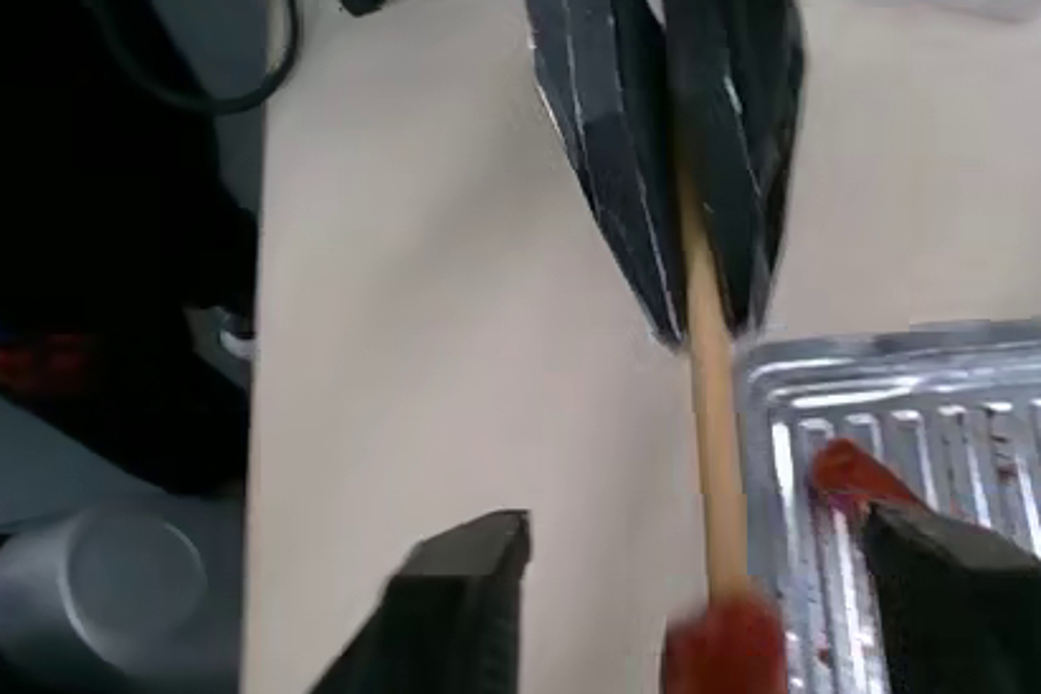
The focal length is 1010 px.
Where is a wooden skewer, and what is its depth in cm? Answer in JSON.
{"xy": [707, 328], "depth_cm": 11.5}
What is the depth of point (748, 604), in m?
0.110
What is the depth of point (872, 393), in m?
0.277
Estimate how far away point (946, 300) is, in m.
0.294
